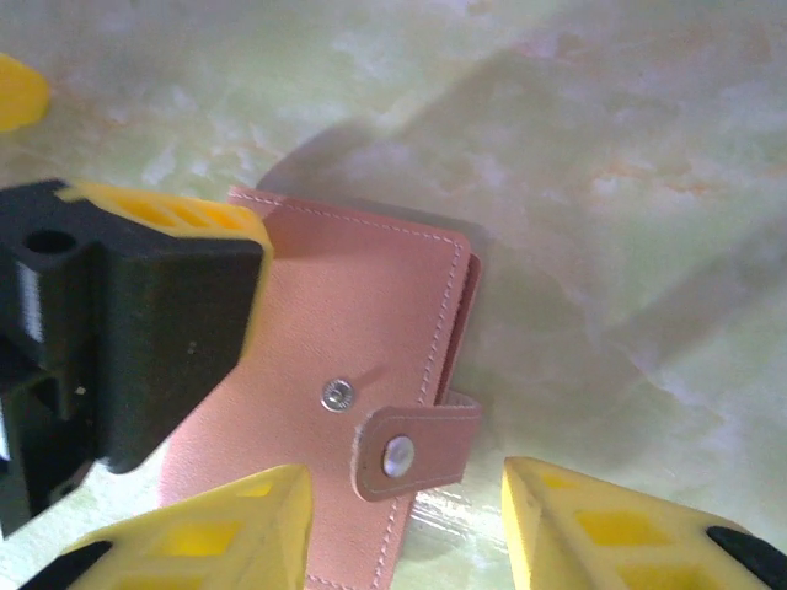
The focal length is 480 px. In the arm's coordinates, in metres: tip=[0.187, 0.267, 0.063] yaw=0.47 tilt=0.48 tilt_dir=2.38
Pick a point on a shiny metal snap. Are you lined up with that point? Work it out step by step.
Shiny metal snap: at (337, 393)
Where the gripper would land: (421, 449)
Offset right in the picture ≈ -0.026 m
Offset up in the picture ≈ 0.010 m
Picture right, in the arm's axes = (cos(yaw), sin(yaw)) = (cos(0.47), sin(0.47)) = (0.892, 0.453)
Picture up, in the arm's axes = (-sin(yaw), cos(yaw)) = (-0.453, 0.892)
Move = offset right × picture right + offset up × picture up = -0.026 × (0.892, 0.453) + 0.010 × (-0.453, 0.892) = (-0.028, -0.003) m
Goal = tip + move = (0.187, 0.267) + (-0.028, -0.003) = (0.159, 0.264) m
Length of the move = √((-0.028)² + (-0.003)²) = 0.028 m
Lined up (within 0.02 m)? 0.028 ≥ 0.02, so no
